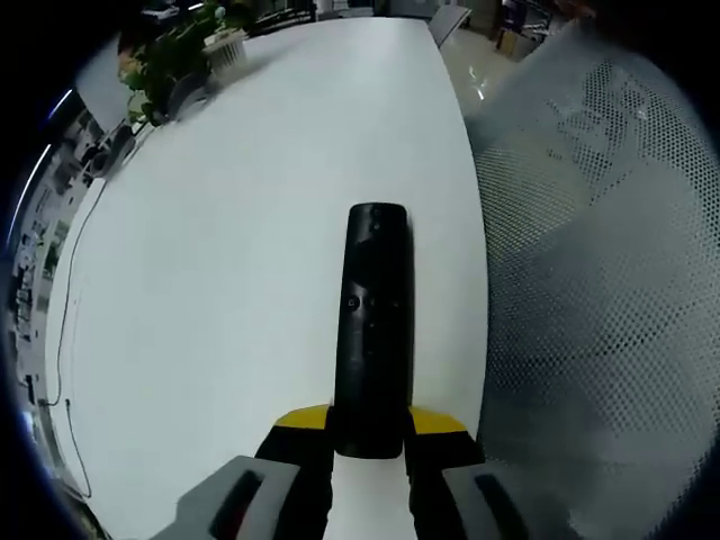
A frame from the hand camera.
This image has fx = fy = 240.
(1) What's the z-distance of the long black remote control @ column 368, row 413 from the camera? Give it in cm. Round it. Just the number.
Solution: 10
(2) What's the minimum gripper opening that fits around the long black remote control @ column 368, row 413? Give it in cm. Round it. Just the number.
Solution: 4
